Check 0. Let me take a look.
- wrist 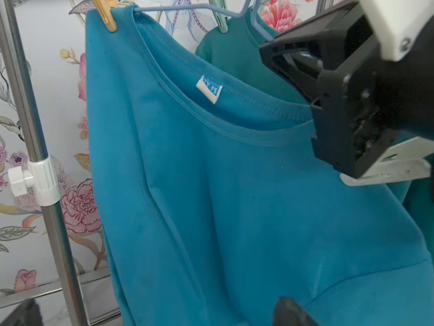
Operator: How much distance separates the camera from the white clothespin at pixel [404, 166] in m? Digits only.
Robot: 0.203
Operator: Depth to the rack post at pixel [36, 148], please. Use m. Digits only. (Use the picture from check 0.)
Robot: 0.267
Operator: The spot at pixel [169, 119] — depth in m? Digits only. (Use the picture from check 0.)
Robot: 0.312
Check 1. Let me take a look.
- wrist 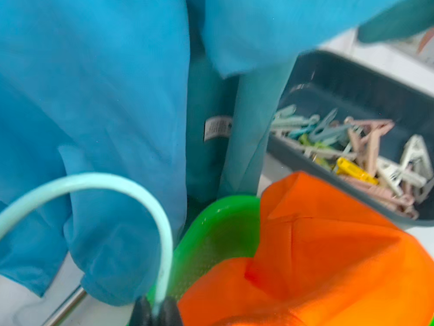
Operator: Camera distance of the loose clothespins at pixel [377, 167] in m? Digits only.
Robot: 0.422
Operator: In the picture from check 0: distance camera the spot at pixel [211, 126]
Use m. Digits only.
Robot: 0.293
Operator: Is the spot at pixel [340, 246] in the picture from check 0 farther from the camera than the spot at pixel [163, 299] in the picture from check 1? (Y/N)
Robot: Y
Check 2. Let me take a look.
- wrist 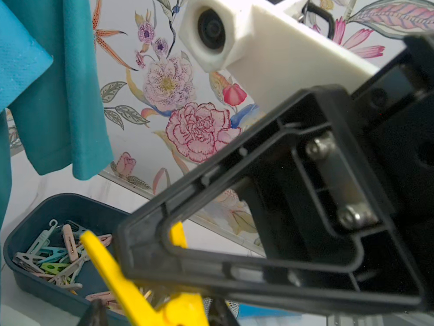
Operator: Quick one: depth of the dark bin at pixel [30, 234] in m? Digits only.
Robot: 0.423
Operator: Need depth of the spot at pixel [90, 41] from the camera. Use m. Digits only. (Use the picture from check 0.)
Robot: 0.294
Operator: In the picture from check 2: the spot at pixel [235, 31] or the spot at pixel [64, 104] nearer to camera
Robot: spot at pixel [235, 31]
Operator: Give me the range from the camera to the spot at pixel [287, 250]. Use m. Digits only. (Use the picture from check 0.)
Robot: 0.304
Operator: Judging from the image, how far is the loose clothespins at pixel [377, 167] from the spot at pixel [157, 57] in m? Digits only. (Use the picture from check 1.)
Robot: 0.369
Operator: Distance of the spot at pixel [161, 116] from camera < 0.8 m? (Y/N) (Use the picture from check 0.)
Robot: Y
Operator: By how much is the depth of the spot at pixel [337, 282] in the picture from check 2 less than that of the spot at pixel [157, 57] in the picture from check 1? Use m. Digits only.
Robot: 0.051
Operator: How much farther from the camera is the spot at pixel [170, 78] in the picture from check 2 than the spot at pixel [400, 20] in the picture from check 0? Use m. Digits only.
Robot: 0.448
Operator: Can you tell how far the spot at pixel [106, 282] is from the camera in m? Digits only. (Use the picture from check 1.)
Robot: 0.331
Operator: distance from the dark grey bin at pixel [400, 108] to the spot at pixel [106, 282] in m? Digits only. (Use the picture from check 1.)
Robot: 0.435
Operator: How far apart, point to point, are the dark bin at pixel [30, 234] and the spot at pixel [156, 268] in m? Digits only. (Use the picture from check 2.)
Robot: 0.456
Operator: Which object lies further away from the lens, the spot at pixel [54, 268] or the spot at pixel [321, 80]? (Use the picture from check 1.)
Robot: spot at pixel [321, 80]
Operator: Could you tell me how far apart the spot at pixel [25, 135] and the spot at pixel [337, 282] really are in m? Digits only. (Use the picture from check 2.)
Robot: 0.229
